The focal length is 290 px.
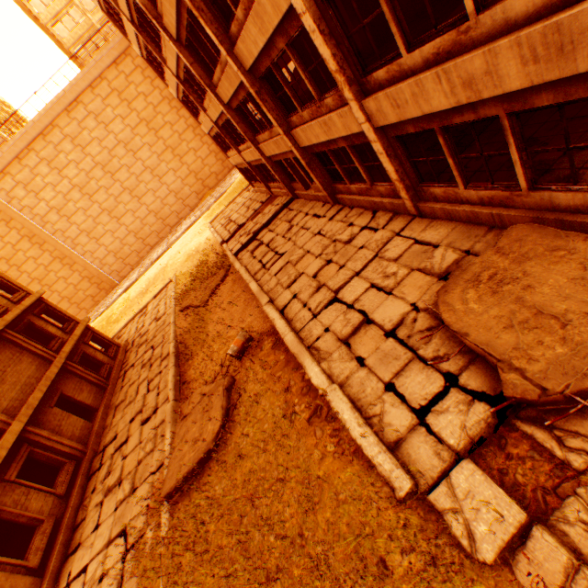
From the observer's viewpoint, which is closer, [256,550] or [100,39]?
[256,550]

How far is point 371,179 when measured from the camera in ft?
31.6

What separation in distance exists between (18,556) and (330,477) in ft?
46.3

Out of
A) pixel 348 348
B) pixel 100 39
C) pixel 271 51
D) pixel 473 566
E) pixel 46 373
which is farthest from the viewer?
pixel 100 39

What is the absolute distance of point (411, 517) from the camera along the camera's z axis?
409 cm

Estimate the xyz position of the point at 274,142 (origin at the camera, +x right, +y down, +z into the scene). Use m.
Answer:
(-0.89, -6.82, 13.26)

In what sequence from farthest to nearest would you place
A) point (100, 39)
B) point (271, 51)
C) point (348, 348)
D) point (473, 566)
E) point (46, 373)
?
point (100, 39) → point (46, 373) → point (271, 51) → point (348, 348) → point (473, 566)

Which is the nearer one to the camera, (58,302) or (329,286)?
(329,286)

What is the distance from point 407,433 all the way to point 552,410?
198cm

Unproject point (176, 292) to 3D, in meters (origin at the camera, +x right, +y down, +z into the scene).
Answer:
(-8.73, -0.10, 21.92)

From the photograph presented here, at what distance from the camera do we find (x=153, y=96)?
3709cm

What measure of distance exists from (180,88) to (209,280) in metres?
12.9

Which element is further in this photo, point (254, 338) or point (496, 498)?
point (254, 338)

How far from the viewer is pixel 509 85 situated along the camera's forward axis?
419 cm

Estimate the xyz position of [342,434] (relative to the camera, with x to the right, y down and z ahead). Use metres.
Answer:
(0.89, 2.58, 5.41)

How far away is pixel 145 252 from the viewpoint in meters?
42.8

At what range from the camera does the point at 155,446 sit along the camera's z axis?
10469mm

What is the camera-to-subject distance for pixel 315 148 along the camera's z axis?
35.4 ft

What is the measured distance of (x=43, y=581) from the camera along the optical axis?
29.3 ft

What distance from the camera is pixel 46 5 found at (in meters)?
37.6

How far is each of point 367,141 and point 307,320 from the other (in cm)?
523

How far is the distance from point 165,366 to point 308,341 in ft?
32.1

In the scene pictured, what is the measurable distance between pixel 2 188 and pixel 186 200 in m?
20.6
